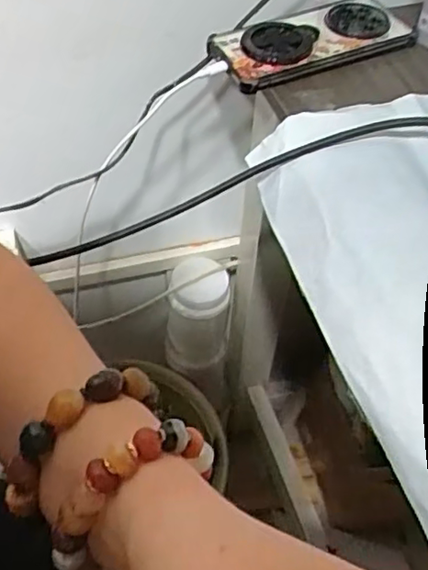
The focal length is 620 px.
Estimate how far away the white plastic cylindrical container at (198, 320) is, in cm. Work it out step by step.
Opposite edges: (201, 256), (194, 370)
True size ≈ 15.1 cm
Size in the image = √((201 - 194)² + (370 - 256)²) = 114 px
Depth = focal length · true size / size in the image = 620 · 15.1 / 114 = 82.1 cm
